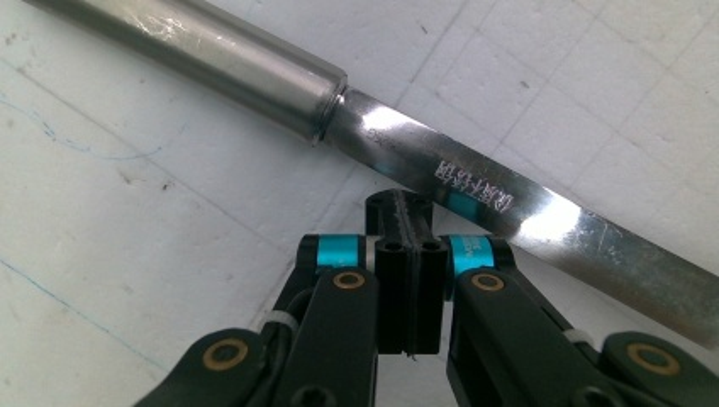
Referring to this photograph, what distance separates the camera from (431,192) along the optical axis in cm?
9.3

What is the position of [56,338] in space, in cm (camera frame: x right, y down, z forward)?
(-11.2, 5.0, 13.5)

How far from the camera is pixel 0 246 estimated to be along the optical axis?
0.428 ft

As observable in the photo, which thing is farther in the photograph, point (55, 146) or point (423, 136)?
point (55, 146)

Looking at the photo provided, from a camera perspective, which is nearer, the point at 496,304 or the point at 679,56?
the point at 496,304

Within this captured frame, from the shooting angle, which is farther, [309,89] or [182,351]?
[182,351]

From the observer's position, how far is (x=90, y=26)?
0.349 feet

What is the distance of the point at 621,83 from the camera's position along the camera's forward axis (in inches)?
3.90

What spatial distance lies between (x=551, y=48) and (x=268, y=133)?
0.08 m

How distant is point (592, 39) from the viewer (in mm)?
98

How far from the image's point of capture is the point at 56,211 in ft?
0.41

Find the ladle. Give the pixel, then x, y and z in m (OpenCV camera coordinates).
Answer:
[475,189], at (0.029, -0.004, 0.094)

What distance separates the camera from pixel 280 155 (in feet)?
0.37

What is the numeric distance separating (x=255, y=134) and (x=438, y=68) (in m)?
0.06

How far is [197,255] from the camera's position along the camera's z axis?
12.3cm

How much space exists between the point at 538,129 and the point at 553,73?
0.050ft

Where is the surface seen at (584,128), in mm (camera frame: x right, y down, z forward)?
(63, -21, 102)

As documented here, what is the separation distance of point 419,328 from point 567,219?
0.183 feet
